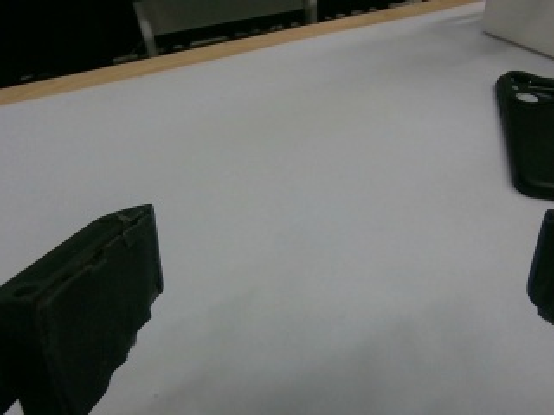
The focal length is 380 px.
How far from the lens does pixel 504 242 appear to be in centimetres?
19.3

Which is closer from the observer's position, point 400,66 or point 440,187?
point 440,187

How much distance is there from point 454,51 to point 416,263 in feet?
1.002

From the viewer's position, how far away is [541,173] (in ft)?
0.718

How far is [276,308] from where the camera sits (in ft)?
0.579

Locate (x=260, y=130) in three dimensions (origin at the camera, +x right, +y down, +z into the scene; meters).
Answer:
(-0.012, -0.059, 0.292)

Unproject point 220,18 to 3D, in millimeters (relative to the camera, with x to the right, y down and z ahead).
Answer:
(-241, -821, 1649)

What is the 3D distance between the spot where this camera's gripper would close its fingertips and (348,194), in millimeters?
123

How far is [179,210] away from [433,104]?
0.222m

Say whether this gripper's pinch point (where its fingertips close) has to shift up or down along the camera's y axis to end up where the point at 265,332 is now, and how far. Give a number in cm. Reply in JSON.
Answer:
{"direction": "down", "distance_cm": 4.8}

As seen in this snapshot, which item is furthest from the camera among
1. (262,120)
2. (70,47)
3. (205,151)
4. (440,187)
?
(70,47)

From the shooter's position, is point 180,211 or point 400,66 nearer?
point 180,211

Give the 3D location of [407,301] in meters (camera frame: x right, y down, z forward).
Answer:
(0.062, 0.045, 0.173)

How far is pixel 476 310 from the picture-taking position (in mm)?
166

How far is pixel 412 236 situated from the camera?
0.202 m

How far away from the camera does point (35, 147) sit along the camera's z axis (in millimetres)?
294

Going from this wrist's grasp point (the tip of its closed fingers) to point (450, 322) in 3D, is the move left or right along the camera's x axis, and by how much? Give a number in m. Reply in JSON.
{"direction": "right", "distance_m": 0.059}

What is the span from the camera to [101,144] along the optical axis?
0.956 feet

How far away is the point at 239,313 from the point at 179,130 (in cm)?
17.6

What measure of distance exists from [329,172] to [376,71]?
0.166 metres

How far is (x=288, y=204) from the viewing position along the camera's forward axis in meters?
0.228

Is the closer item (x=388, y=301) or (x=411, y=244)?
(x=388, y=301)

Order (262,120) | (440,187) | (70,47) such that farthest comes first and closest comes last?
(70,47) → (262,120) → (440,187)

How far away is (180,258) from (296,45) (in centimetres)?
30.9

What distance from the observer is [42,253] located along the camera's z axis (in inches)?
8.42

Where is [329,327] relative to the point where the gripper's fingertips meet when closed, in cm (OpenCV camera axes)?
(0.4, 4.6, 5.5)

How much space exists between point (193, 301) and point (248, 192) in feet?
0.266
